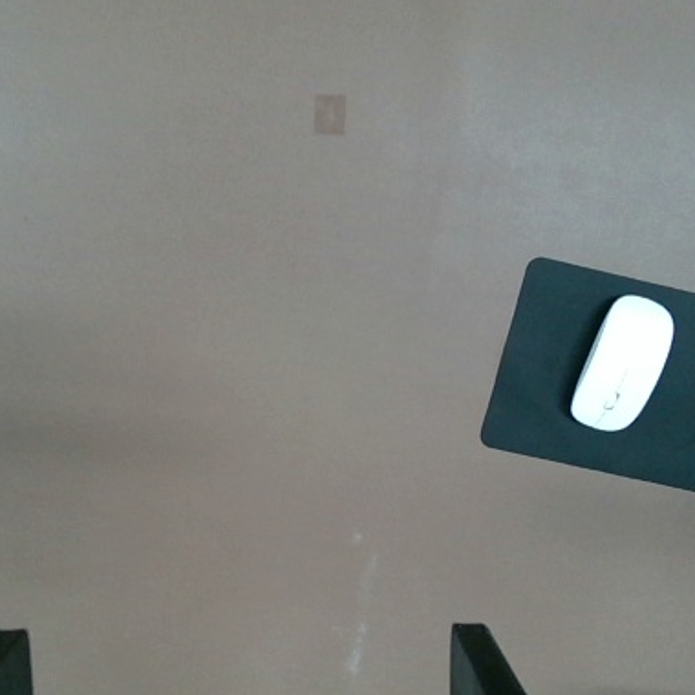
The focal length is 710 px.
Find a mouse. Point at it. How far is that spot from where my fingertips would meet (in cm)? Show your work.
Where the fingertips would meet: pixel (244, 639), depth ≈ 16.4 cm
Mouse: pixel (620, 363), depth ≈ 55.9 cm
Forward = object depth - fingertip depth = 55.9 - 16.4 = 39.5 cm
Right of the fingertips ≈ 27.3 cm
Down from the fingertips ≈ -6.9 cm
Distance = sqrt(forward^2 + right^2 + down^2) = sqrt(39.5^2 + 27.3^2 + (-6.9)^2) = 48.5 cm
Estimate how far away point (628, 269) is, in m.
0.571
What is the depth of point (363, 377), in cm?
58.7
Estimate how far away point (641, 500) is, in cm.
60.9
